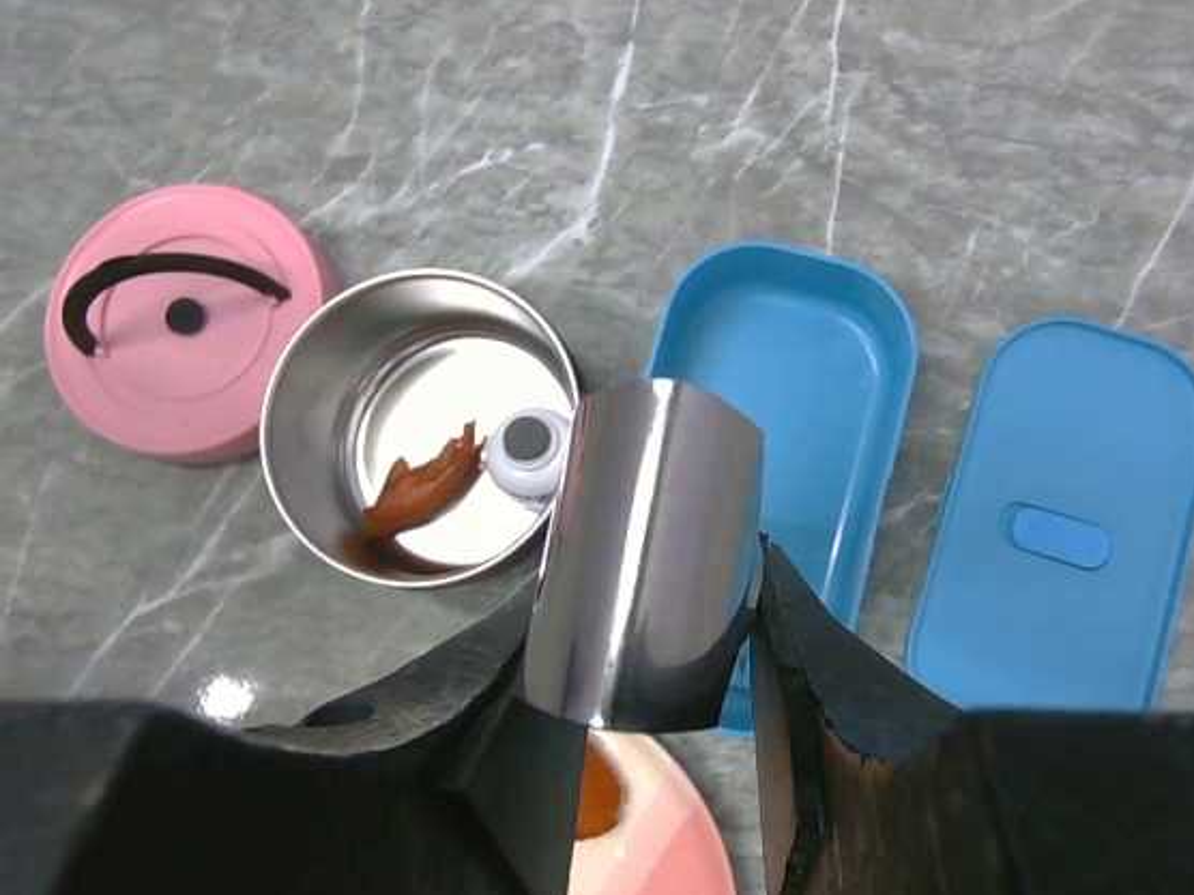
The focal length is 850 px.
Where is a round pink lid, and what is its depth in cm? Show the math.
Position in the image: (179, 301)
Endpoints: (115, 443), (241, 191)
Size in pixels = sqrt((241 - 115)^2 + (443 - 191)^2) = 282 px
True size: about 12.1 cm
Distance from the camera = focal length * true size / size in pixels = 850 * 12.1 / 282 = 36.5 cm
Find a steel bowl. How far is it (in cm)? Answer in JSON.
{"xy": [421, 353], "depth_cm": 36.2}
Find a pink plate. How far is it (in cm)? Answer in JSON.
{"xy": [651, 889], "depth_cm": 33.1}
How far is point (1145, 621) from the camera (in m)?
0.345
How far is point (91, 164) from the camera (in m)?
0.394
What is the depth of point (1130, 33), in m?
0.397
